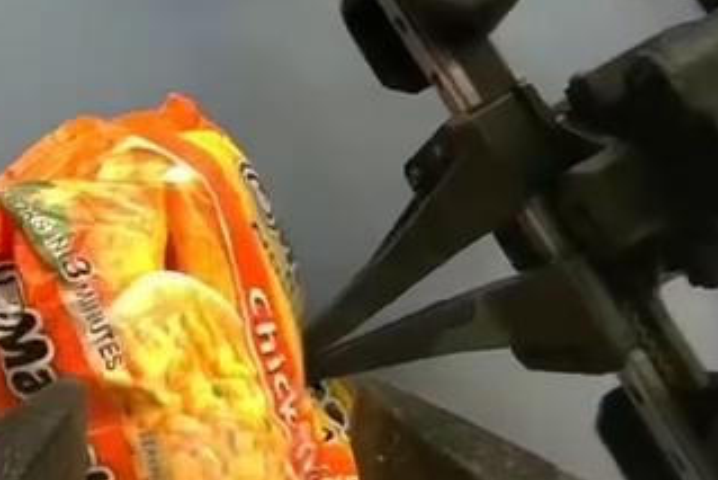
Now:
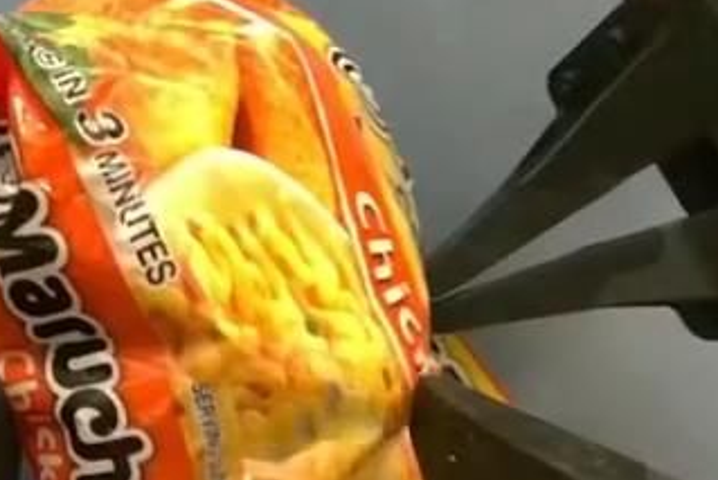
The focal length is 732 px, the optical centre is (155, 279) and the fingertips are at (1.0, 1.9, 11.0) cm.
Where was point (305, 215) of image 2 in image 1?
[216, 311]
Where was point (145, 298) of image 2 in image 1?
[104, 379]
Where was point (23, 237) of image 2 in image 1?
[24, 342]
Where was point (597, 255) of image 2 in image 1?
[432, 316]
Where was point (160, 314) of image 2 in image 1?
[114, 389]
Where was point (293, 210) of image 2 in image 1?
[208, 308]
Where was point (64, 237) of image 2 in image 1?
[52, 341]
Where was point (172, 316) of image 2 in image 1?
[122, 390]
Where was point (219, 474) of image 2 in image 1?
out of view
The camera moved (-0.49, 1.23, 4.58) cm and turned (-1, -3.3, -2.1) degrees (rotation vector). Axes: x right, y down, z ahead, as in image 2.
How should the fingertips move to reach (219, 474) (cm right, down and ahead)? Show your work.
In image 1: out of view, so can't triangulate
Depth by eye ≈ 9.7 cm
Right of the camera = (x - centre x) × depth / focal length = (219 - 155) × 9.7 / 732 = 0.8 cm
Down from the camera = (y - centre y) × depth / focal length = (474 - 279) × 9.7 / 732 = 2.6 cm
Offset = (right, down, depth) - fingertips = (0.8, 2.6, 9.7) - (1.0, 1.9, 11.0) = (-0.2, 0.7, -1.3) cm
Between the fingers? yes
